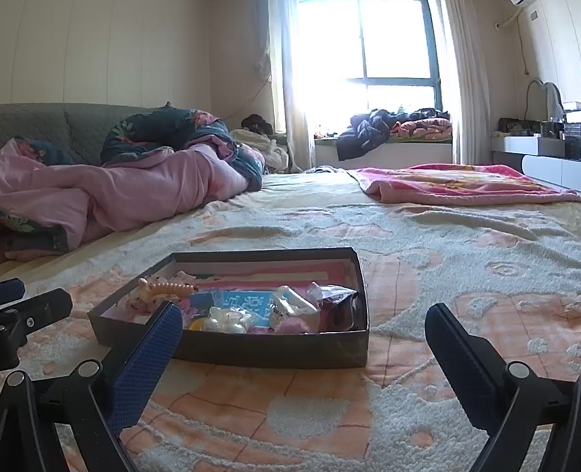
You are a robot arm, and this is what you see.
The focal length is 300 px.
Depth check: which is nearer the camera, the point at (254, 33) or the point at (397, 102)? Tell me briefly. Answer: The point at (254, 33), it seems.
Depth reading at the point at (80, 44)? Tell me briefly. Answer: Somewhere near 1.28 m.
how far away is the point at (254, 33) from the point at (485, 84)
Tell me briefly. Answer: Roughly 2.43 m in a straight line.
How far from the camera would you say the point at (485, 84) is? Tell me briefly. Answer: Estimated at 2.22 m.
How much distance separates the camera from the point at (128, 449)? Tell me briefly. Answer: Somewhere near 0.15 m.
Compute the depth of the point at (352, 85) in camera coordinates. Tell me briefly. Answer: Close to 3.11 m.
